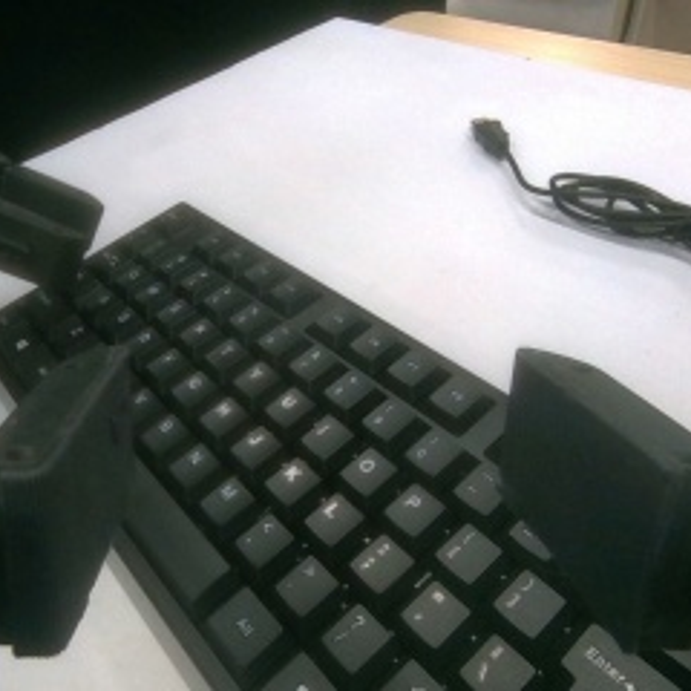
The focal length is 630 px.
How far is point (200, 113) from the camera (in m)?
0.46
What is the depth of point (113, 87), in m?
0.49
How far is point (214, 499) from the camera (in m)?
0.20
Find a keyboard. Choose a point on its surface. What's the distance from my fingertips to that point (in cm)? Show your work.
Where the fingertips would meet: at (310, 382), depth ~ 11.2 cm
Keyboard: at (341, 568), depth ~ 17.7 cm
Forward = object depth - fingertip depth = 17.7 - 11.2 = 6.5 cm
Right of the fingertips ~ 1.4 cm
Down from the fingertips ~ 5.7 cm
Distance = sqrt(forward**2 + right**2 + down**2) = sqrt(6.5**2 + 1.4**2 + 5.7**2) = 8.8 cm
